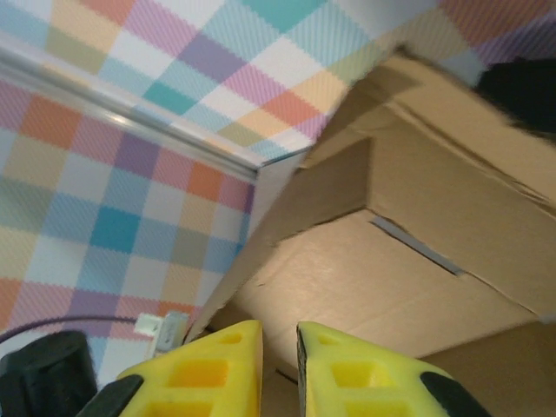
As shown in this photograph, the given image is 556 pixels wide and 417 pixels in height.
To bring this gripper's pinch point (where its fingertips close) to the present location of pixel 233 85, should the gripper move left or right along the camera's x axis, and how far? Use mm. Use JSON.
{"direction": "left", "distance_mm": 74}

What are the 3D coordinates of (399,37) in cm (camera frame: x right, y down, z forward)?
(16.5, -22.6, 44.6)

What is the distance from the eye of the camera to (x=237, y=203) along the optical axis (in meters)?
0.931

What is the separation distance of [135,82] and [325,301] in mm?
592

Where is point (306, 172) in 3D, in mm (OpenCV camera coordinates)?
(16, -19, 173)

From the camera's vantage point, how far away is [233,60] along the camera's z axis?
545mm

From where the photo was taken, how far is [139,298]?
74.2cm

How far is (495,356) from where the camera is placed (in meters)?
0.199

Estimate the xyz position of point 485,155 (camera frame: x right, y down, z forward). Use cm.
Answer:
(8.6, -2.2, 13.8)

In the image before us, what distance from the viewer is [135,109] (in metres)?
0.749

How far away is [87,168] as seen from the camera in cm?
70.7

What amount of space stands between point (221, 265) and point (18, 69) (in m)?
0.585

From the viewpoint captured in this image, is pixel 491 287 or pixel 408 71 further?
pixel 491 287

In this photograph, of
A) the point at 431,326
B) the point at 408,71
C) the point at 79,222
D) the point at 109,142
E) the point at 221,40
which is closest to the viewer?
the point at 408,71

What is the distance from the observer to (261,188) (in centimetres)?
88.3

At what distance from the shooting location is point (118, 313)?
71.2 cm

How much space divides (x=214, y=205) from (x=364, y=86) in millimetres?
772

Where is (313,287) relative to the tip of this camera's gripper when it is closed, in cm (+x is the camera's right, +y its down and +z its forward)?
(2.6, 2.0, 14.9)

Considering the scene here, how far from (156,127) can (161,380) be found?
31.28 inches

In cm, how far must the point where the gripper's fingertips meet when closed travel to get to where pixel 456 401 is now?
4.7

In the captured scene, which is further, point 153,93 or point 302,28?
point 153,93

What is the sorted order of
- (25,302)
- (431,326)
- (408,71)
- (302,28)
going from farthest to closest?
(25,302)
(302,28)
(431,326)
(408,71)

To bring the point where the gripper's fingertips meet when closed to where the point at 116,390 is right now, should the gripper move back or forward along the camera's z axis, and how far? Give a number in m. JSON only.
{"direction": "back", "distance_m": 0.033}

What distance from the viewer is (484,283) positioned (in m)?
0.182

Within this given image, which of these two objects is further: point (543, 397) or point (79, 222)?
point (79, 222)

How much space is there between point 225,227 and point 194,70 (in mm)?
423

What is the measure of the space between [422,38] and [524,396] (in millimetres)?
419
